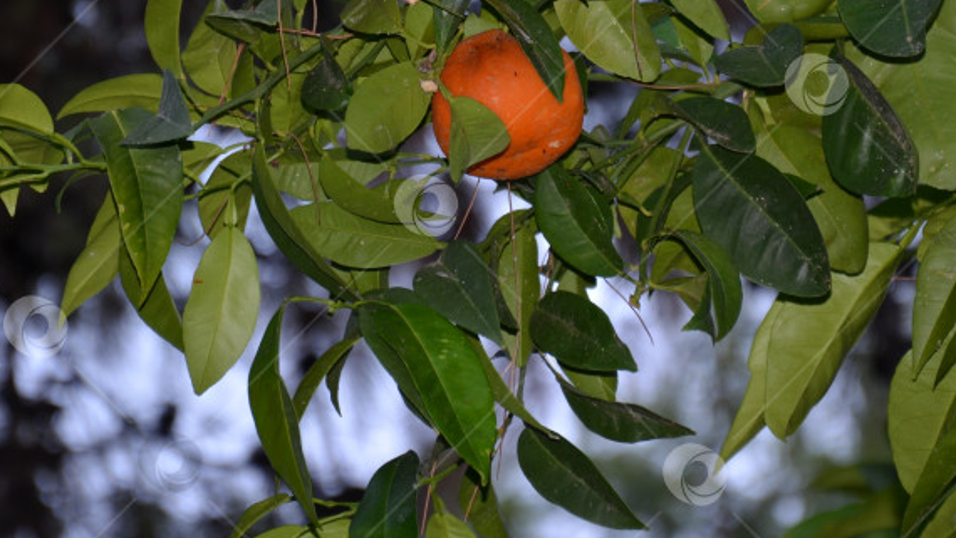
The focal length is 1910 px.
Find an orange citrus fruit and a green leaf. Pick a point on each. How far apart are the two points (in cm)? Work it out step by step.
Orange citrus fruit: at (512, 104), depth ≈ 78.1 cm
Green leaf: at (279, 416), depth ≈ 73.3 cm
Offset across the image ≈ 14.9 cm
Depth offset = 78.1 - 73.3 = 4.8 cm
Distance = sqrt(offset across the image^2 + depth offset^2) = sqrt(14.9^2 + 4.8^2) = 15.7 cm
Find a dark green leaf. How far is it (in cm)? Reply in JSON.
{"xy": [572, 480], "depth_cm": 81.5}
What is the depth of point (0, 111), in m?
0.779
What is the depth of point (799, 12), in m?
0.805
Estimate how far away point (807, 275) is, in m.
0.777
